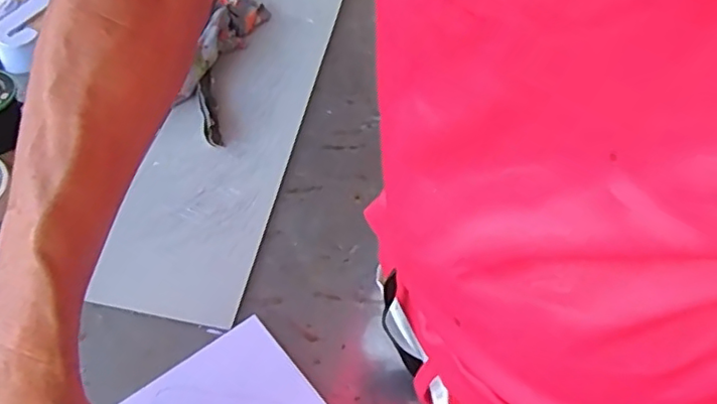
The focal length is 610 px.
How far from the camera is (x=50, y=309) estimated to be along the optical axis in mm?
270

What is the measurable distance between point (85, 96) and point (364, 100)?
412 mm

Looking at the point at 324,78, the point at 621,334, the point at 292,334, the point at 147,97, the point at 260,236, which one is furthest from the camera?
the point at 324,78

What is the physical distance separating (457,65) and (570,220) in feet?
0.240

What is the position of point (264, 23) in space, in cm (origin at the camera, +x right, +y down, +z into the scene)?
(-11.9, -22.2, 75.1)

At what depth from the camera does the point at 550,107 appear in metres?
0.222

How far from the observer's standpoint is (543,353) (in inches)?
11.03

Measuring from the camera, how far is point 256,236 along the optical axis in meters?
0.531

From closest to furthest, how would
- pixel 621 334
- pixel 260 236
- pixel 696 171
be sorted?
pixel 696 171
pixel 621 334
pixel 260 236

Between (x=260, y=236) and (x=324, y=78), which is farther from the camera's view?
(x=324, y=78)

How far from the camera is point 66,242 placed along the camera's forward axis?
0.280 meters

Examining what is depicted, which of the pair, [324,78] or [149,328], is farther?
[324,78]

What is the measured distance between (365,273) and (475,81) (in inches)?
12.08

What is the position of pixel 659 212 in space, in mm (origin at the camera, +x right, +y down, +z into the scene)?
(98, 3, 211)

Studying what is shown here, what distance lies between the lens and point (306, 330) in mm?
480

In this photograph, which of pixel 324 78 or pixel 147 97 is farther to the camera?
pixel 324 78

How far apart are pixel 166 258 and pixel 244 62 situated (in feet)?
0.929

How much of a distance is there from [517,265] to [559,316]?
27 mm

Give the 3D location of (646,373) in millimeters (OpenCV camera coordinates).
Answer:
(116, 70, 261)

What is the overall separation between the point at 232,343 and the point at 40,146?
0.744ft

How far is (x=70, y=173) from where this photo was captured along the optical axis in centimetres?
28.1

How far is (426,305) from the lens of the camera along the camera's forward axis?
0.364 metres

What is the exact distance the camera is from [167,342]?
0.451 metres
